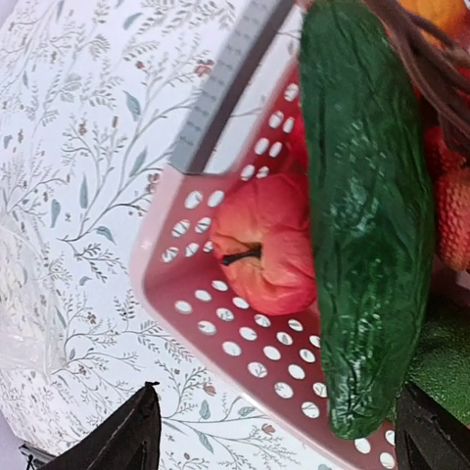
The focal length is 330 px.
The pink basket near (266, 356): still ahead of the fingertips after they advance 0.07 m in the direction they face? No.
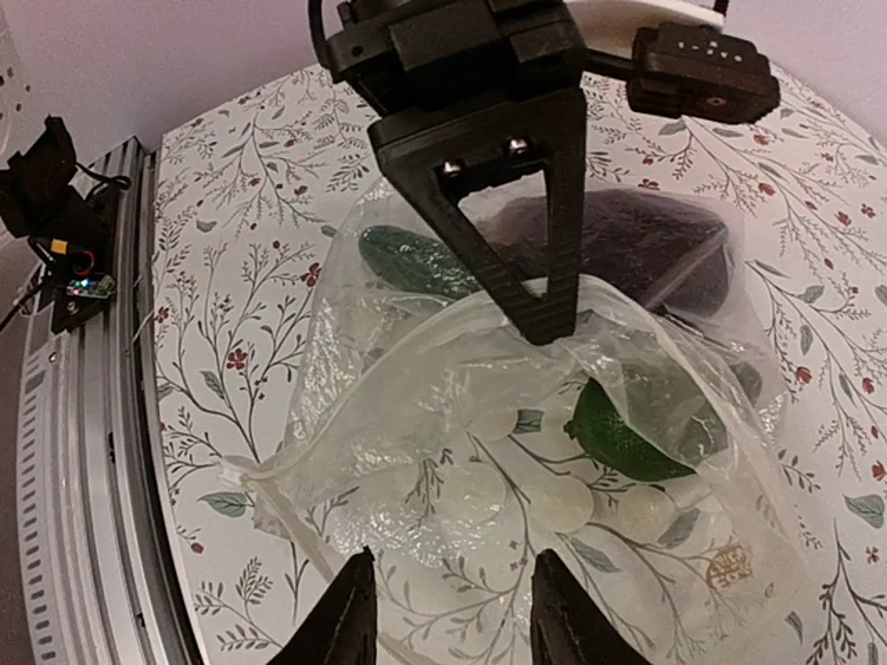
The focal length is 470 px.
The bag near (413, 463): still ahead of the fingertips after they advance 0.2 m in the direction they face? No.
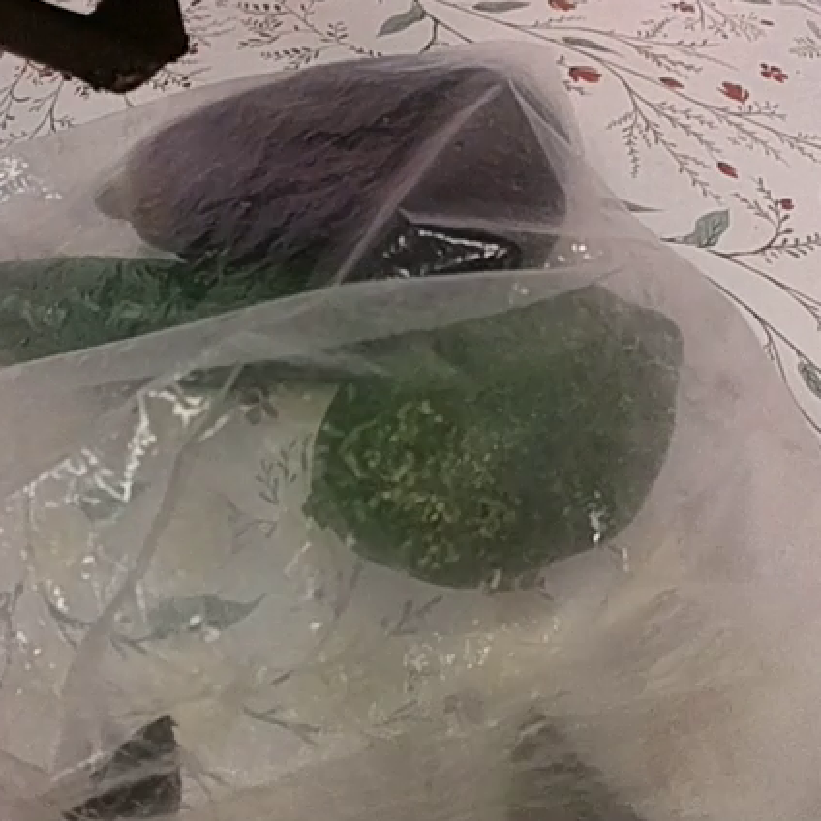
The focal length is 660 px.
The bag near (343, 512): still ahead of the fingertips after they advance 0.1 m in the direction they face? No.
